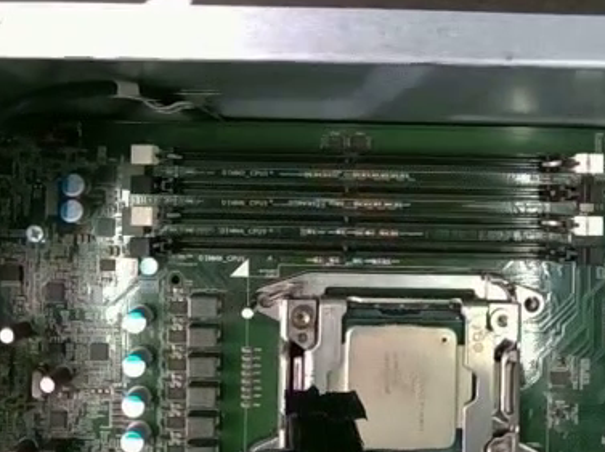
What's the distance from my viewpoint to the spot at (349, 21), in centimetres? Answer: 7.5 cm.
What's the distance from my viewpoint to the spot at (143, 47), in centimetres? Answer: 7.5 cm.
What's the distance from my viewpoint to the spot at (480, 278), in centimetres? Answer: 22.8 cm.
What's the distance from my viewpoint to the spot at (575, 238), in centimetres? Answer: 21.5 cm.
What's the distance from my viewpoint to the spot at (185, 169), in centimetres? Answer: 22.1 cm.
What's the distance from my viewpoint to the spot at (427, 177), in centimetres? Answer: 22.5 cm.
